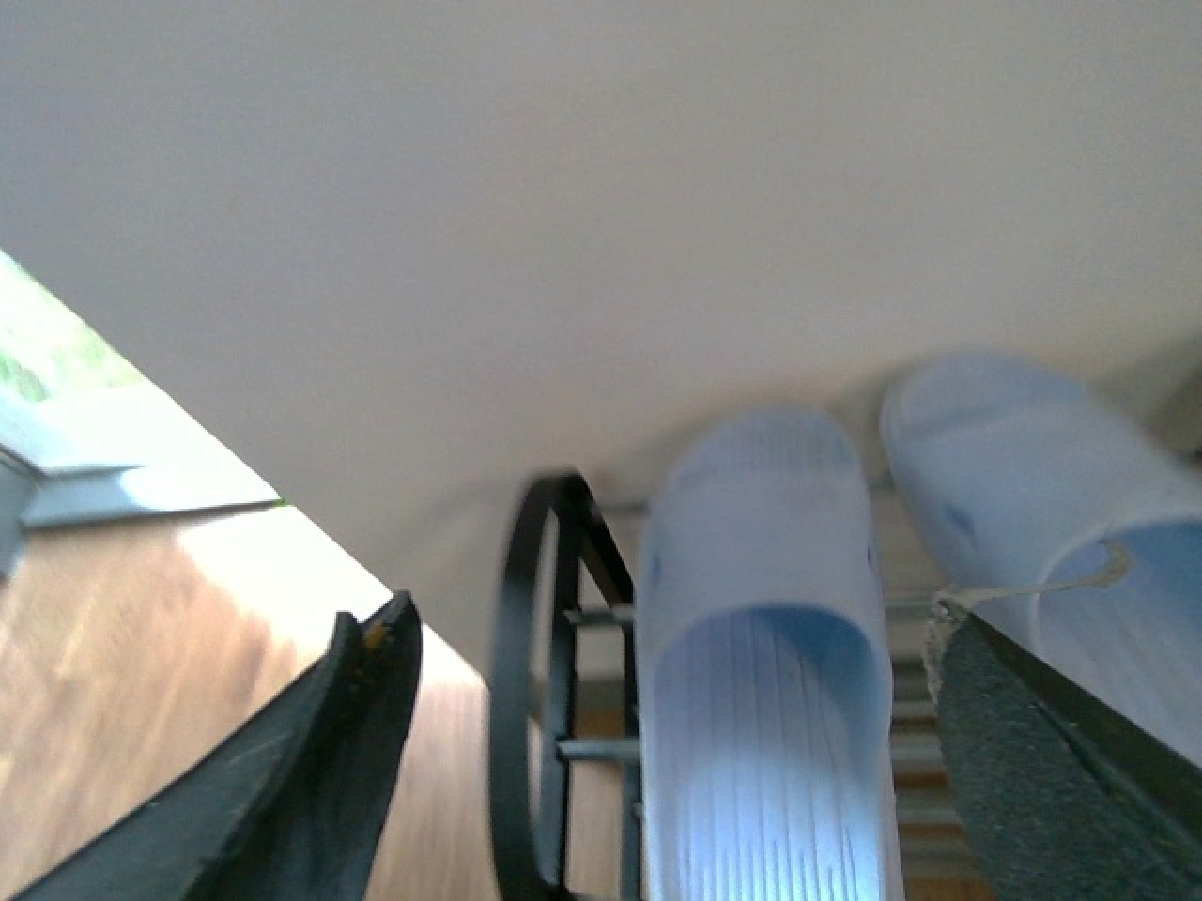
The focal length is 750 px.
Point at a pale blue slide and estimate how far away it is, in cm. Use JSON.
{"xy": [765, 676], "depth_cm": 27.3}
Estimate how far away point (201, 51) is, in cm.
21.6
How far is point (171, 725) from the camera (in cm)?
81.1
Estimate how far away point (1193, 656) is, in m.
0.25
